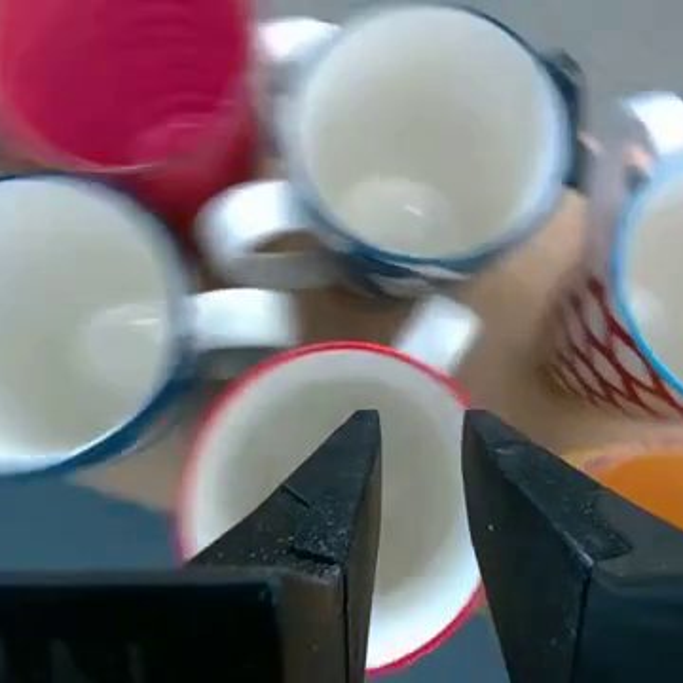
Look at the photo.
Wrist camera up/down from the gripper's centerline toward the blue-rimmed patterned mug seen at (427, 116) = up
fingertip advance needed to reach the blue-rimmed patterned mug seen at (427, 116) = 4.9 in
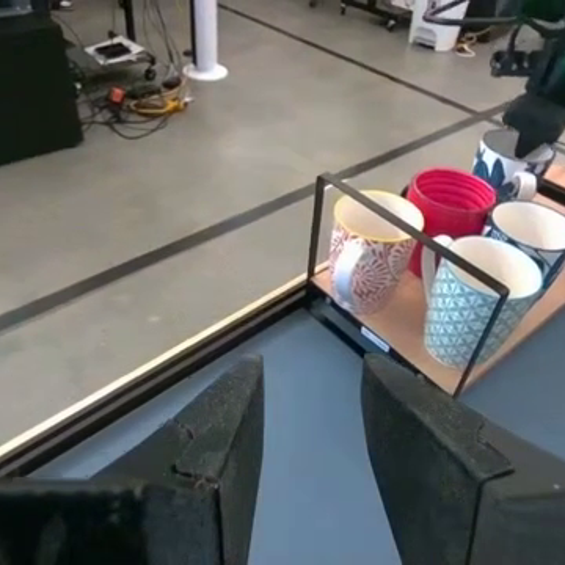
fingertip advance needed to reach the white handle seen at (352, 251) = 14.1 in
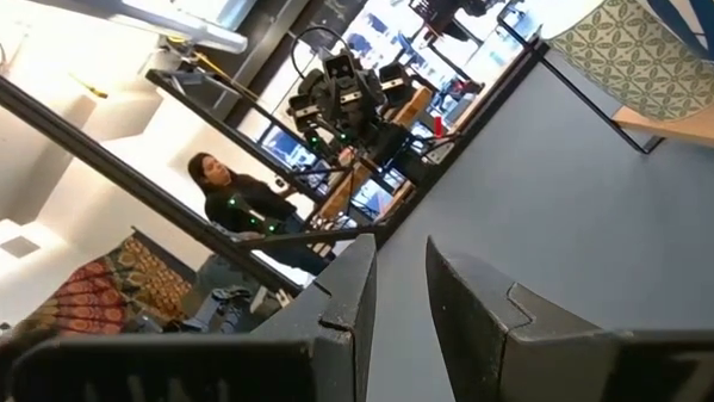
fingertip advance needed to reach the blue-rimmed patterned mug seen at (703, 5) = 3.6 in
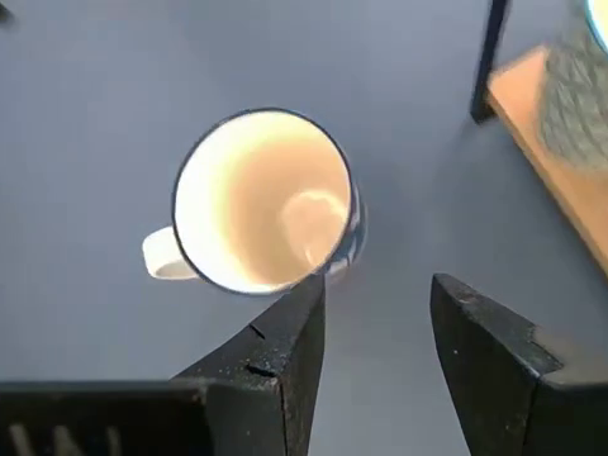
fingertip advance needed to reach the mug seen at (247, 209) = 4.6 in
